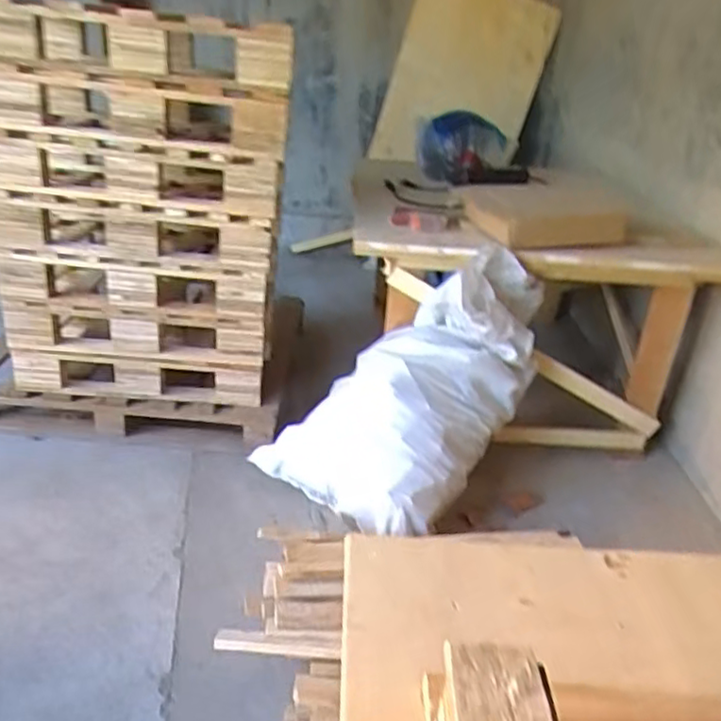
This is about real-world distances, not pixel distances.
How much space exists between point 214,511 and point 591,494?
3.272ft

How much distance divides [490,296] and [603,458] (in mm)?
652

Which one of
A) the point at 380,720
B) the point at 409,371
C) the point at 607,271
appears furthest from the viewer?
the point at 607,271

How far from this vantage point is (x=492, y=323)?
62.20 inches

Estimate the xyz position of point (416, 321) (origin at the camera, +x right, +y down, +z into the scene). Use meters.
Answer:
(0.152, -0.106, 1.760)

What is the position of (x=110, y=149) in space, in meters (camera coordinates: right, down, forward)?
(-0.611, -0.517, 1.591)

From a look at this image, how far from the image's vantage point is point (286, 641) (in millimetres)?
1083

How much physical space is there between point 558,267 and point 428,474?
2.207ft

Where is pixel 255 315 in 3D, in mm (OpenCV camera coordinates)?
(-288, -123, 1776)

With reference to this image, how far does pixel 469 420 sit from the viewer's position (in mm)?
1535

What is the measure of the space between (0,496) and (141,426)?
0.38m

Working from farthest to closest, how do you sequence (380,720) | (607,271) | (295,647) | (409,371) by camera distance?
(607,271) > (409,371) > (295,647) > (380,720)

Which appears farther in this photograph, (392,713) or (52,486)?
(52,486)

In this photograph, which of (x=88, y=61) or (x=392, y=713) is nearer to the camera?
(x=392, y=713)

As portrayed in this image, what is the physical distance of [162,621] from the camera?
1282mm

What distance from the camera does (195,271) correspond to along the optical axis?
5.527ft

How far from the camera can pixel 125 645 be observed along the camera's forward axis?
4.033 feet

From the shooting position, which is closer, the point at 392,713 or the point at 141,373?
the point at 392,713

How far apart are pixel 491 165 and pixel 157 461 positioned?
6.279ft

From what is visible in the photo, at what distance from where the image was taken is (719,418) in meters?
1.81

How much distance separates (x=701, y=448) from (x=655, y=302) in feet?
1.45

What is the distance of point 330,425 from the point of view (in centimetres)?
155.8

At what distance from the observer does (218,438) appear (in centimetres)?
186.4
